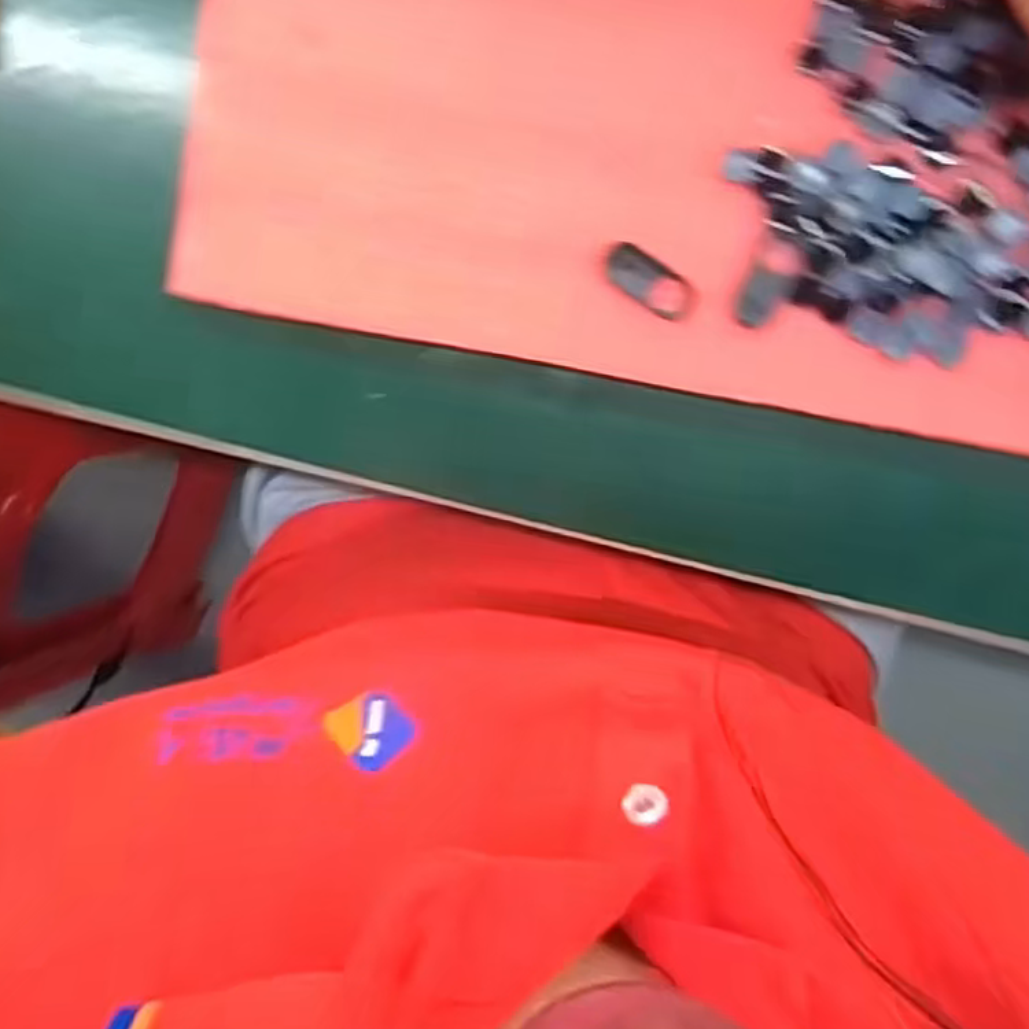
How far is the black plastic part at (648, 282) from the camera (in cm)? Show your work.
Edges: (604, 255), (690, 309)
Physical span ≈ 3.2 cm
Span in pixels = √((690 − 604)² + (309 − 255)²) = 102 px
Focal length ≈ 950 px
Depth = focal length × physical span ÷ span in pixels = 950 × 3.2 ÷ 102 = 29.8 cm
